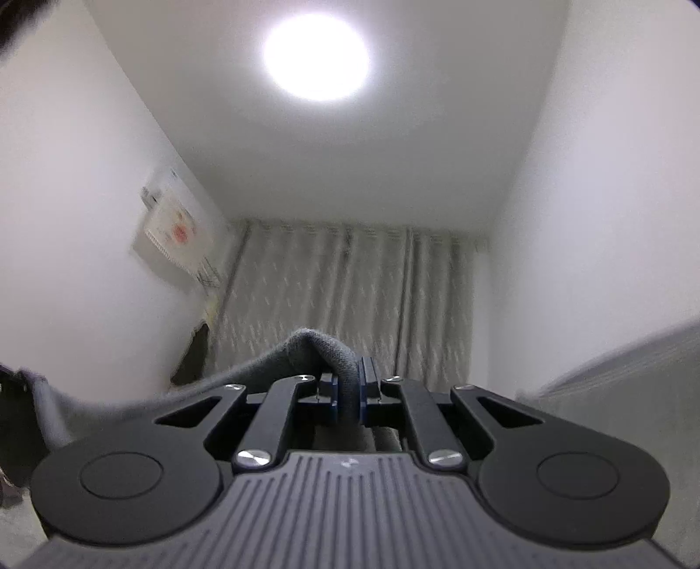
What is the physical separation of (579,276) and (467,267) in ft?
5.874

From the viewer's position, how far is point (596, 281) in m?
1.079

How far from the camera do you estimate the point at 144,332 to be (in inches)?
85.44

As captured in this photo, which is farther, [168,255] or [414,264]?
[414,264]

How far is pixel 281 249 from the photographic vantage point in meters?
3.291

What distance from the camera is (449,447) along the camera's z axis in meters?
0.059

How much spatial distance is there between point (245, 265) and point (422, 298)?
1.800 meters

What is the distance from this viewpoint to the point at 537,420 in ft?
0.215

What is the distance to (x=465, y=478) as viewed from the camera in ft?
0.167

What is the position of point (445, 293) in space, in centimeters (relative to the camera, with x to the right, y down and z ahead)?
(84.4, 4.8, 290.3)

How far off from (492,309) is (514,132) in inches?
60.21

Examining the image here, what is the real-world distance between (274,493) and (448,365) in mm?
2803

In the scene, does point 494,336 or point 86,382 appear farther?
point 494,336

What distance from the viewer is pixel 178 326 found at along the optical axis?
259.1 centimetres

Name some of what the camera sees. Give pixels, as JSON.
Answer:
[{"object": "grey garment", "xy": [280, 363]}, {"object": "ceiling lamp", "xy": [316, 56]}]

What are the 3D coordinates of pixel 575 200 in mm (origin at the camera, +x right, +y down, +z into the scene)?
(1063, -419, 1257)

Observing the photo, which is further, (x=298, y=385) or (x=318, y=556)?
(x=298, y=385)

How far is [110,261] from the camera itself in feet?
5.937
